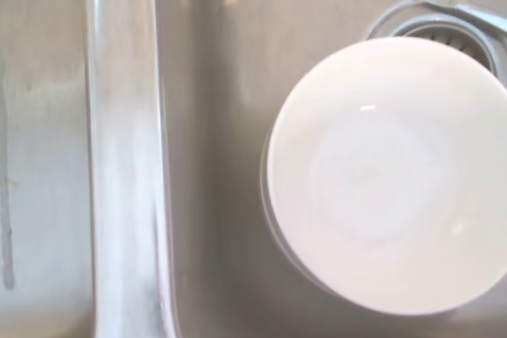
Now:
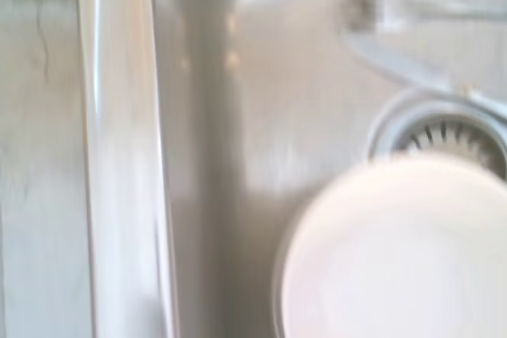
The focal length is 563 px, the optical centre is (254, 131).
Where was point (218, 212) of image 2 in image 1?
[212, 112]
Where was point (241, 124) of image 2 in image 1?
[236, 31]
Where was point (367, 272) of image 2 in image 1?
[350, 157]
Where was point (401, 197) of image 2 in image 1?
[384, 83]
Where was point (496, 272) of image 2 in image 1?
[472, 156]
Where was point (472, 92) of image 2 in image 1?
[461, 5]
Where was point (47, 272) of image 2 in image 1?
[48, 165]
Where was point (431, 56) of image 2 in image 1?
out of view
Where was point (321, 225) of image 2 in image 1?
[307, 106]
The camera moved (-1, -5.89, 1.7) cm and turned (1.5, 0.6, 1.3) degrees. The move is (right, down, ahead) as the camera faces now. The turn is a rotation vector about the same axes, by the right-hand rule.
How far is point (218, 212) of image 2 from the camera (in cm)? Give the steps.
In image 1: (212, 112)
Lens distortion: small
Corrected for the turn = (212, 112) rotated by (-1.5, -0.6, -1.3) degrees = (206, 128)
Shift in y = 128 - 212 = -84 px
Pixels from centre = 128 - 131 = -3 px
Depth = (focal length × move down - pixels from centre × move ahead) / shift = (563 × (-5.89) - (-3) × 1.7) / (-84) = (-3316.07 - (-5.1)) / (-84) = -3310.97 / (-84) = 39.4 cm
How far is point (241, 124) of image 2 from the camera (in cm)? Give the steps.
In image 1: (236, 31)
Lens distortion: small
Corrected for the turn = (236, 31) rotated by (-1.5, -0.6, -1.3) degrees = (228, 47)
Shift in y = 47 - 124 = -77 px
Pixels from centre = 47 - 131 = -84 px
Depth = (focal length × move down - pixels from centre × move ahead) / shift = (563 × (-5.89) - (-84) × 1.7) / (-77) = (-3316.07 - (-142.8)) / (-77) = -3173.27 / (-77) = 41.2 cm
